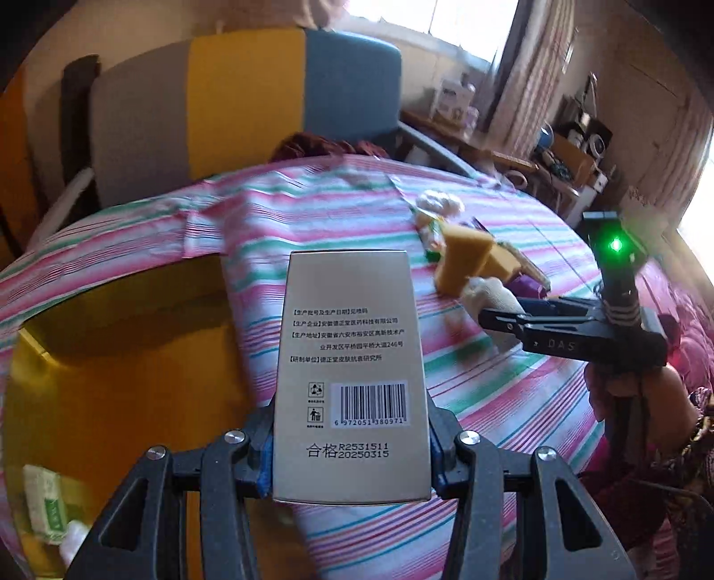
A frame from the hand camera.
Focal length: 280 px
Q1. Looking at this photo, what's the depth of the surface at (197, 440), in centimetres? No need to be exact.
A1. 17 cm

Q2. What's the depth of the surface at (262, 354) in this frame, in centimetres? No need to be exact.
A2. 21 cm

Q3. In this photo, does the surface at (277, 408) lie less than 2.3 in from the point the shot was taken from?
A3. no

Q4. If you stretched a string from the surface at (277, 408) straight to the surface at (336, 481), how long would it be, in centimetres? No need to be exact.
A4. 3 cm

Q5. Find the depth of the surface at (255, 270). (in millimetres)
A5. 264 mm

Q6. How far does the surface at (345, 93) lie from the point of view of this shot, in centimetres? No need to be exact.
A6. 71 cm

